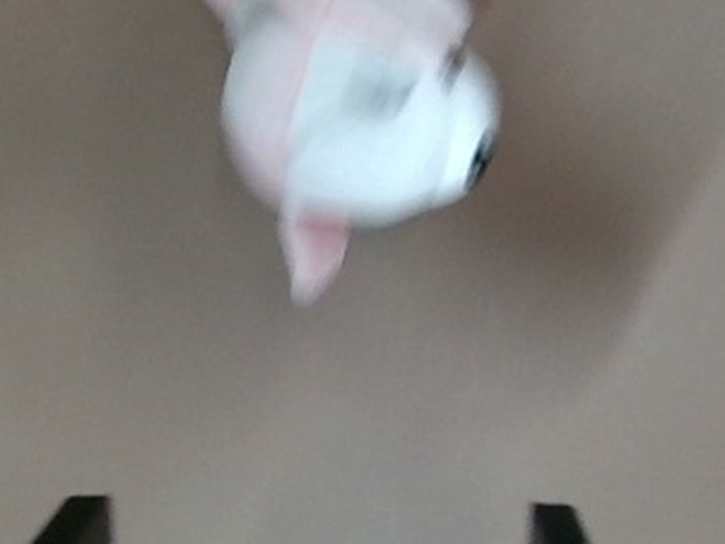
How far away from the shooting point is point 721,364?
0.574m

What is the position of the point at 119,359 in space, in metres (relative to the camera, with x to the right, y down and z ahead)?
(-0.171, 0.061, 0.662)

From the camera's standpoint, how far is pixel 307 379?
64.2cm

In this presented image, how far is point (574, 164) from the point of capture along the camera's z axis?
52.5cm

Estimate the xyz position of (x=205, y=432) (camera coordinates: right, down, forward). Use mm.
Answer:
(-113, 116, 687)

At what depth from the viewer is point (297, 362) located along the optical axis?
2.084 ft

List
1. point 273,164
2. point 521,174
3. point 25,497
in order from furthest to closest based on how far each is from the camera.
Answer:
point 25,497 → point 521,174 → point 273,164

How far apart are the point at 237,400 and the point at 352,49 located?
350 millimetres

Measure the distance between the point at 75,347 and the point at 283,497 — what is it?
18.8 centimetres

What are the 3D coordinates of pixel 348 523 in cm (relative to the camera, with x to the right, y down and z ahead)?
(-1.0, 18.8, 71.1)

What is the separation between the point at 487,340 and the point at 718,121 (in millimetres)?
196

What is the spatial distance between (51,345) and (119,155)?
170 millimetres

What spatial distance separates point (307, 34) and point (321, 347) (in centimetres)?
28.8

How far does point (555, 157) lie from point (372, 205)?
0.160 m

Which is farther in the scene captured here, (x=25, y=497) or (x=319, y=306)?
(x=25, y=497)

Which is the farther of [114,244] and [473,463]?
[473,463]

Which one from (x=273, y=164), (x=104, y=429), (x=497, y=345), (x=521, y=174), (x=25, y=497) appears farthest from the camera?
(x=25, y=497)

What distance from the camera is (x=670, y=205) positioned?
527 millimetres

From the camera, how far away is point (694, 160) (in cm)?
51.0

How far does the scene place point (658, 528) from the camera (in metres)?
0.653

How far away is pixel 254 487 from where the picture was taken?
27.92 inches

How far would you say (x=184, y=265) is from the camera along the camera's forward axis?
0.608 meters

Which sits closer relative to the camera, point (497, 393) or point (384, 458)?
point (497, 393)
